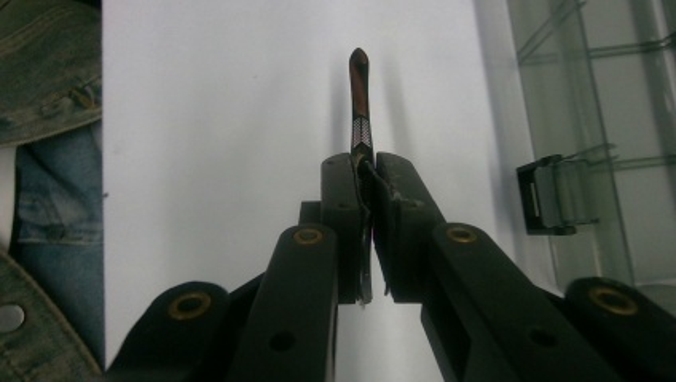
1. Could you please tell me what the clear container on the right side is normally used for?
Storing things
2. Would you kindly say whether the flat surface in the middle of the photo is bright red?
No, it isn't.
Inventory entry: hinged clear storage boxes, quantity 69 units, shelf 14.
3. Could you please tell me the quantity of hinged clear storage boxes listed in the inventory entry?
The listed quantity is 69 units.
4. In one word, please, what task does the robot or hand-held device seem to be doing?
Gripping
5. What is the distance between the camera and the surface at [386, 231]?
Approximately 0.087 m.
